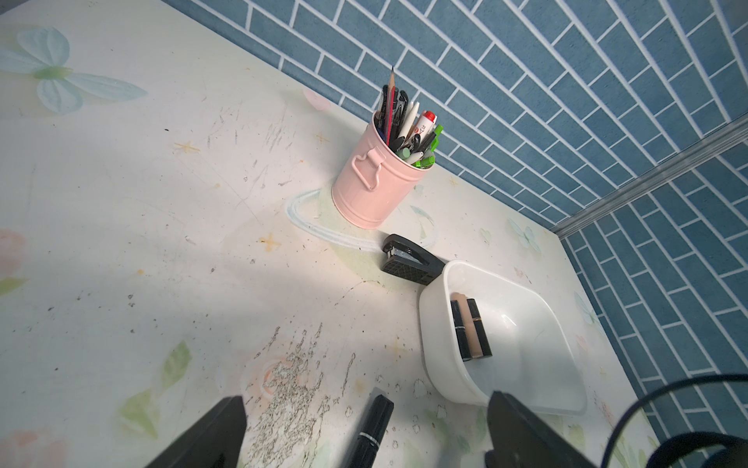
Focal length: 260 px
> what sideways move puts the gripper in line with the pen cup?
Right by 0.5 inches
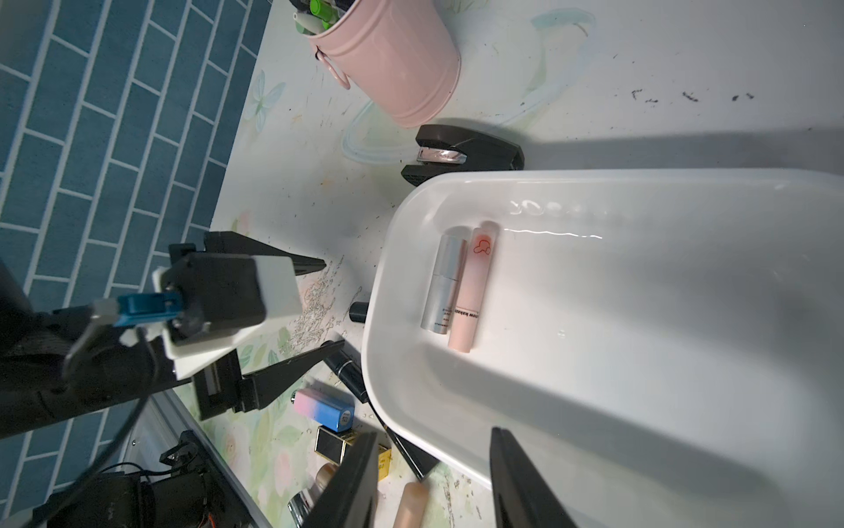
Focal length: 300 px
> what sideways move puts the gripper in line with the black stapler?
Right by 0.9 inches
